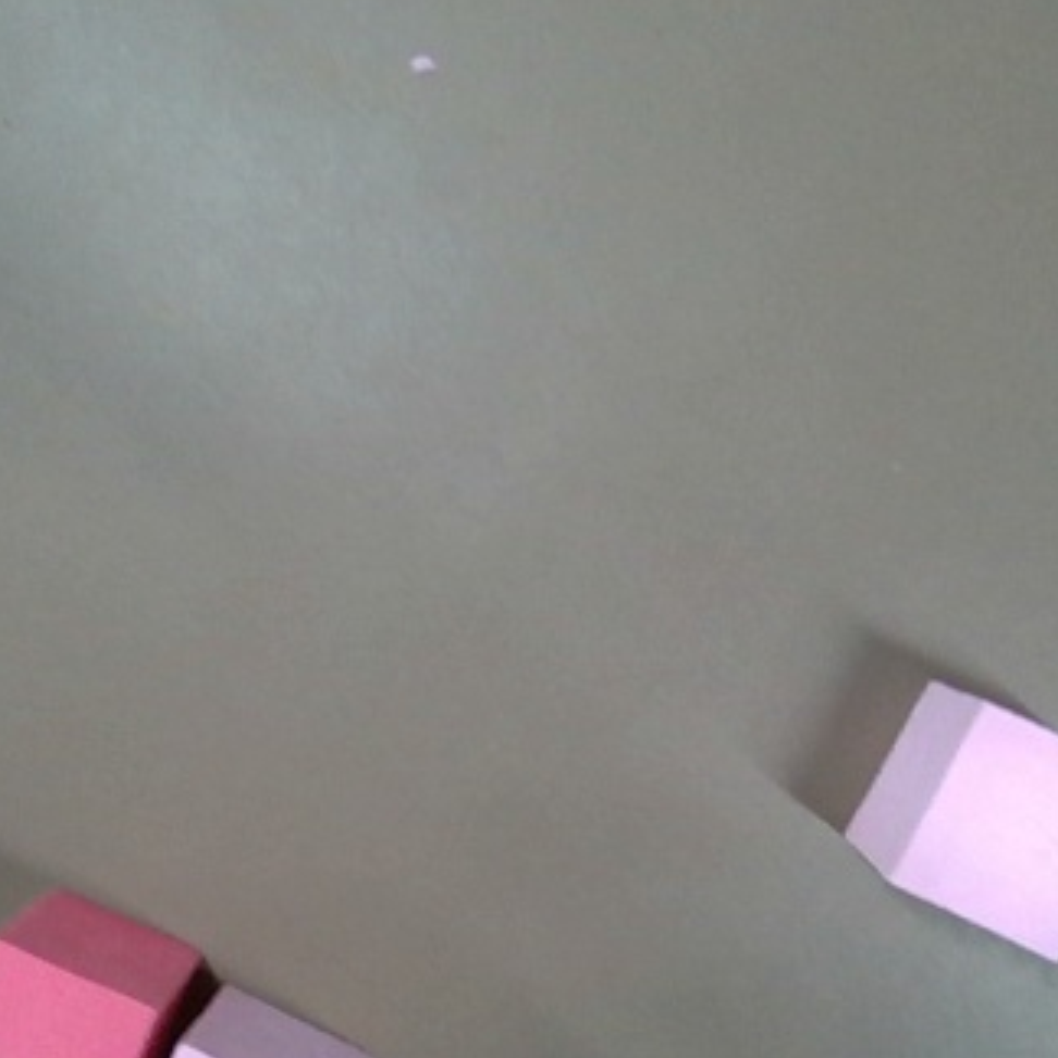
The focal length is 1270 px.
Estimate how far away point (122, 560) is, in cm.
45.5
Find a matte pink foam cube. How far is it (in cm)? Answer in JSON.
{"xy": [991, 814], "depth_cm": 38.5}
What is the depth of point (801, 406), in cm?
43.5
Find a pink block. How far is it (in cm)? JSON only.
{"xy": [70, 1010], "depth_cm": 41.0}
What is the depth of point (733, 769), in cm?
44.9
